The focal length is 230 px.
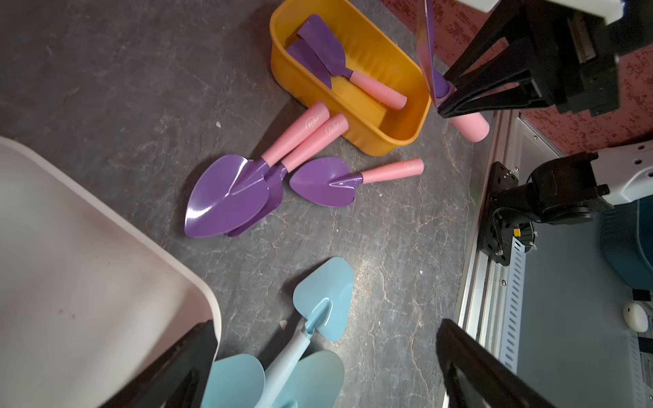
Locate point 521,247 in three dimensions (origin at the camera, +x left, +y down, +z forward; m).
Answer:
(-0.393, 0.085, 0.455)

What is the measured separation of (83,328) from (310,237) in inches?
8.83

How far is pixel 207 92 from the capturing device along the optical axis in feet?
0.978

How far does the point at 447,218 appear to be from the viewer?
1.315ft

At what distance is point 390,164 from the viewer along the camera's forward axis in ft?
1.164

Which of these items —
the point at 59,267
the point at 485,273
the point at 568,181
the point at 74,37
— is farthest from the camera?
the point at 485,273

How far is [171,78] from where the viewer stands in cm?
28.6

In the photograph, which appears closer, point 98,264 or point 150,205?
point 98,264

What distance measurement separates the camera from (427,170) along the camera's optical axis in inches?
16.27

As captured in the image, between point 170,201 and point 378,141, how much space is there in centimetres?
26.5

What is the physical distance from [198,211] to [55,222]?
118 mm

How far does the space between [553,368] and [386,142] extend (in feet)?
1.554

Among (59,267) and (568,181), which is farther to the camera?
(568,181)

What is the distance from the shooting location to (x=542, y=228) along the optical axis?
19.39 inches

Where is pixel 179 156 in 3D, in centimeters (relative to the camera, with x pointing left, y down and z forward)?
(16.8, -5.0, 26.6)

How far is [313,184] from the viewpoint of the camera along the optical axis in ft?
1.025

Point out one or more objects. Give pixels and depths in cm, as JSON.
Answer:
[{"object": "white storage box", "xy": [70, 282], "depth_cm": 20.3}]

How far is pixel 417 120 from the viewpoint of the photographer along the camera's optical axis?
13.88 inches
